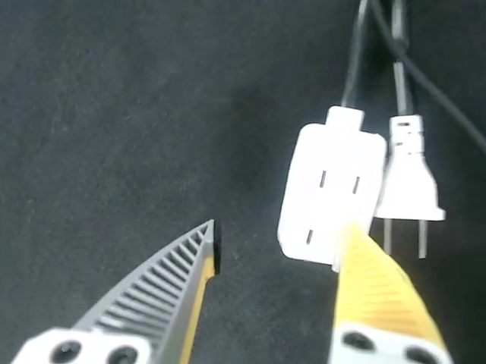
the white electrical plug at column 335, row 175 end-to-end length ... 5.3 cm.
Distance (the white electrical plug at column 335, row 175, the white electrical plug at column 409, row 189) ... 3.0 cm.
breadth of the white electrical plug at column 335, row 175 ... 3.3 cm.
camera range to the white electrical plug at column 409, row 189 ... 12.3 cm.
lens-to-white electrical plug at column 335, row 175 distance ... 11.6 cm.
